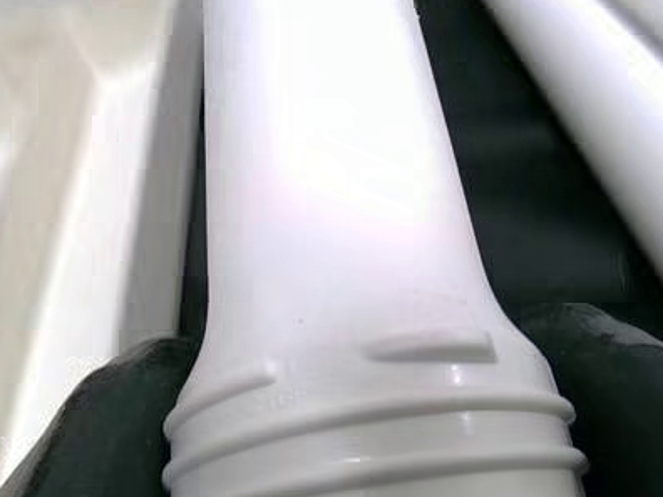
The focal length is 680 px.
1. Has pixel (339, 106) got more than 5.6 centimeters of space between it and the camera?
Yep
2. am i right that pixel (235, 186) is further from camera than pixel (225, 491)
Yep
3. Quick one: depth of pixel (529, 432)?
~6.3 centimeters
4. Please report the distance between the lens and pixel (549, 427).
~6.5 centimeters
